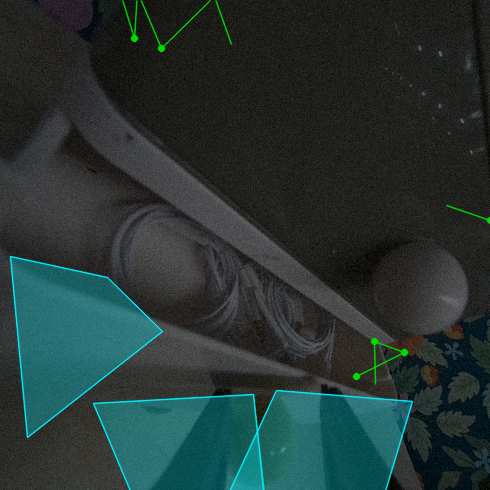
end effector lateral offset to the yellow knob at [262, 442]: Left: 0.5 centimeters.
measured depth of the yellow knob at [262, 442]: 8.0 centimeters.
